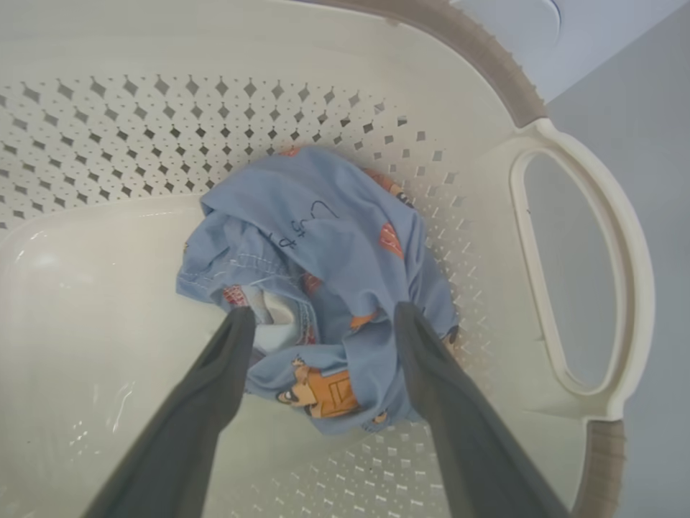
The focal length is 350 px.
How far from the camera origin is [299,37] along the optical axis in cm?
12.7

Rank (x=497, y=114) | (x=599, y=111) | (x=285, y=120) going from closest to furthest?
1. (x=497, y=114)
2. (x=285, y=120)
3. (x=599, y=111)

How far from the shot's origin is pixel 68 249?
0.649 feet

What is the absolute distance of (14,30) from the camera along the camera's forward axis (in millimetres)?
102

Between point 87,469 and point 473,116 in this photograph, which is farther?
point 87,469

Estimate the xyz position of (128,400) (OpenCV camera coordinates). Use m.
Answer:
(-0.120, 0.079, 0.189)

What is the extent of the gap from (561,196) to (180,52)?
29.1cm

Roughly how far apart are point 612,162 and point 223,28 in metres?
0.340

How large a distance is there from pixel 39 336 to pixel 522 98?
25.8 cm

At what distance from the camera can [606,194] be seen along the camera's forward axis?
9.6 centimetres

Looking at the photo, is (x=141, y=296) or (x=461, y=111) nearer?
(x=461, y=111)

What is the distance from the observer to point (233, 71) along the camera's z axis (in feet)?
0.454

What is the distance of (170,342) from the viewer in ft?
0.661

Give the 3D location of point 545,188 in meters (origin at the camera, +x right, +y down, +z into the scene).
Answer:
(0.164, -0.057, 0.286)

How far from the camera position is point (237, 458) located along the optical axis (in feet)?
0.674

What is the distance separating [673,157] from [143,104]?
452 mm

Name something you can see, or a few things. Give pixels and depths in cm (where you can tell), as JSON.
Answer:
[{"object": "basket", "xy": [90, 144], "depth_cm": 15.7}, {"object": "clothes", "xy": [320, 238]}]

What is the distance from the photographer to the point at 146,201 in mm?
209
